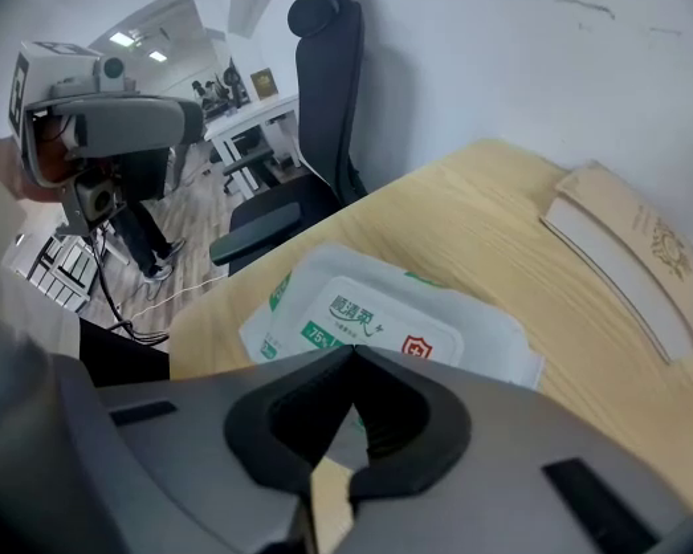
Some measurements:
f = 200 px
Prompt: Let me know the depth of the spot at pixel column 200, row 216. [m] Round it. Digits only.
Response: 2.00

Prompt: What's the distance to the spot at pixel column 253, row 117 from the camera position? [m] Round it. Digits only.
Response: 0.88

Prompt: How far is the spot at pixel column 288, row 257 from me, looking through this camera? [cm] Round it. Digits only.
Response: 23

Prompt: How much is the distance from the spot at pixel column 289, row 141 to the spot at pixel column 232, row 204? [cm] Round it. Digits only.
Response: 92

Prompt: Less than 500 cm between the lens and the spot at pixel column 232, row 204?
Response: yes

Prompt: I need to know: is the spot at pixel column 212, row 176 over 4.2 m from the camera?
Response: no

